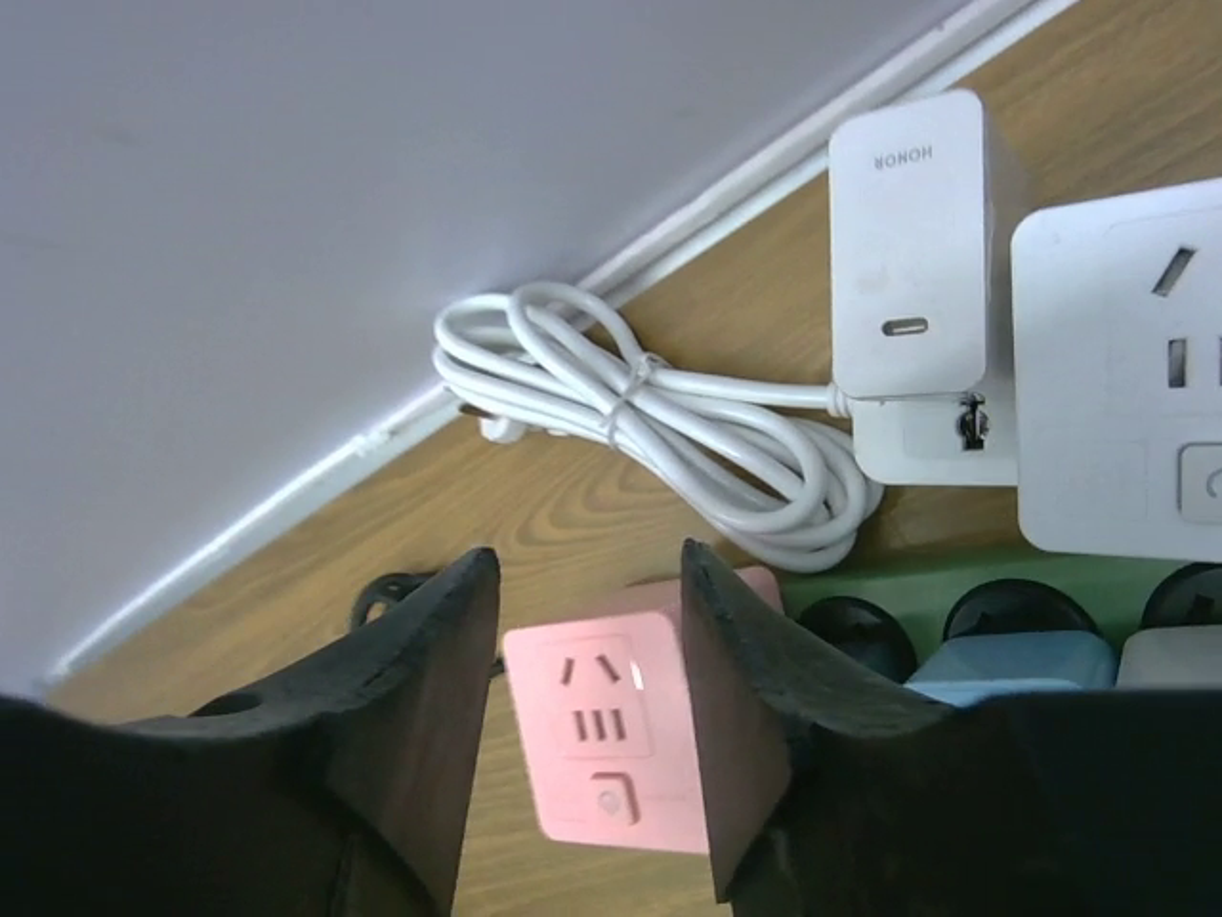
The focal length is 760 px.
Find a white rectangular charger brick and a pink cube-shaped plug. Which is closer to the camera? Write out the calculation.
White rectangular charger brick: pixel (911, 237), depth ≈ 12.9 cm
Pink cube-shaped plug: pixel (610, 755), depth ≈ 18.2 cm
Compare the depths: 12.9 < 18.2
Closer: white rectangular charger brick
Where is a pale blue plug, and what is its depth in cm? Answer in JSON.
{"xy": [1011, 660], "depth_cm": 15.4}
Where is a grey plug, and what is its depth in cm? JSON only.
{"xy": [1171, 660], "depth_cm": 14.0}
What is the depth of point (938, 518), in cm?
21.2
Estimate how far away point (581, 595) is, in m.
0.30
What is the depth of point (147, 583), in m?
0.50
